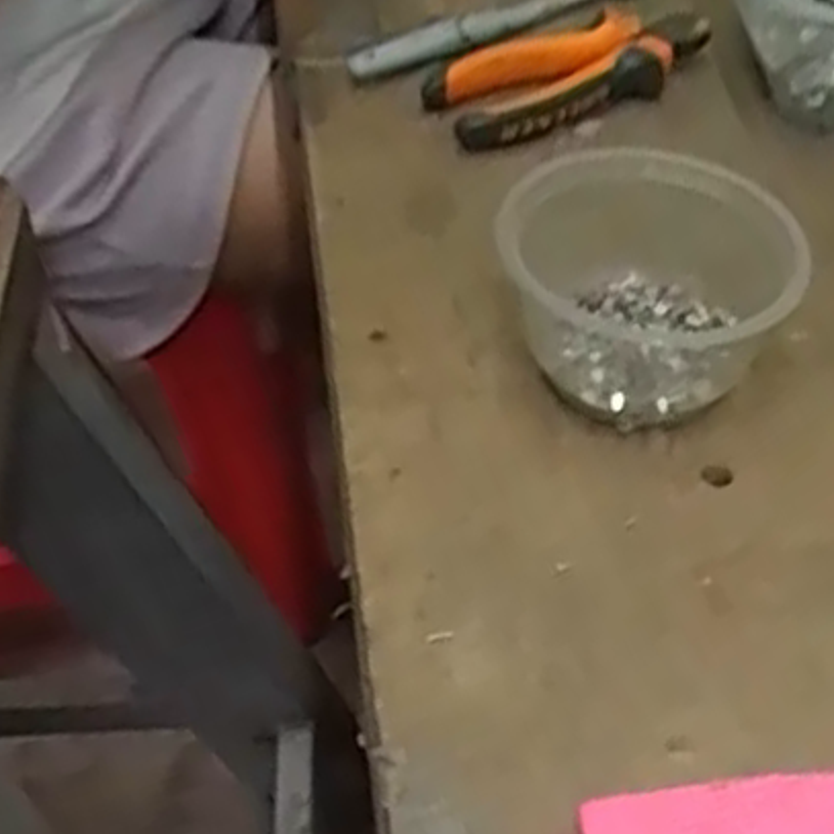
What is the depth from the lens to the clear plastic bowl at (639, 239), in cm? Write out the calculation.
Edge pixels: (501, 263), (813, 263)
True span across the view ≈ 12.1 cm
Span in pixels = 813 − 501 = 312 px
Focal length ≈ 1390 px
Distance = focal length × true span ÷ span in pixels = 1390 × 12.1 ÷ 312 = 53.9 cm
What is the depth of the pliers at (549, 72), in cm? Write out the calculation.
Edge pixels: (424, 110), (710, 24)
True span across the view ≈ 14.5 cm
Span in pixels = √((710 − 424)² + (110 − 24)²) = 299 px
Distance = focal length × true span ÷ span in pixels = 1390 × 14.5 ÷ 299 = 67.4 cm
